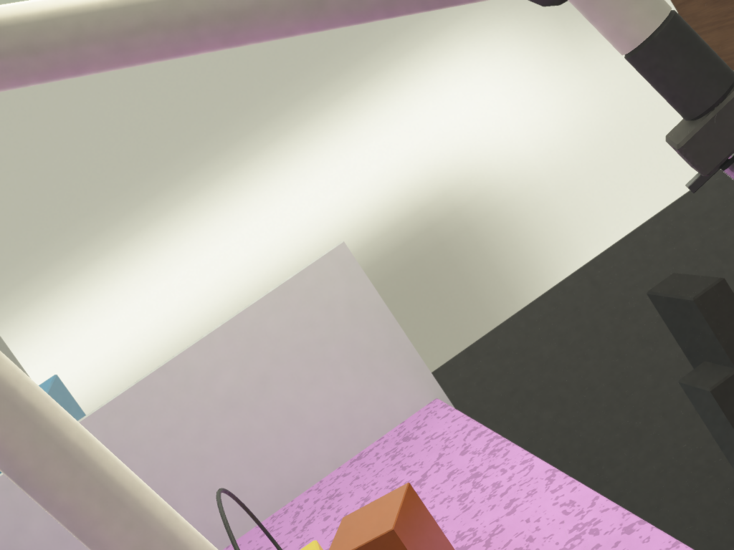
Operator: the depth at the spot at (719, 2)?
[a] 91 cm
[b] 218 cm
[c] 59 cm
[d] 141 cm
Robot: b
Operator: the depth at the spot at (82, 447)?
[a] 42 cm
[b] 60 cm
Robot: b
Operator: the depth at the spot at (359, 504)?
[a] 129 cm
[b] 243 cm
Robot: a
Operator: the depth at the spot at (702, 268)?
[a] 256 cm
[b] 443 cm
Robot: b
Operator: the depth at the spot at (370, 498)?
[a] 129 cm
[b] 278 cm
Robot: a
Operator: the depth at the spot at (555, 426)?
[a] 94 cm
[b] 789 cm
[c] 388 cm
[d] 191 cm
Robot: c
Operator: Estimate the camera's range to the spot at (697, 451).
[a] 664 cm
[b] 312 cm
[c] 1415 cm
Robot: b
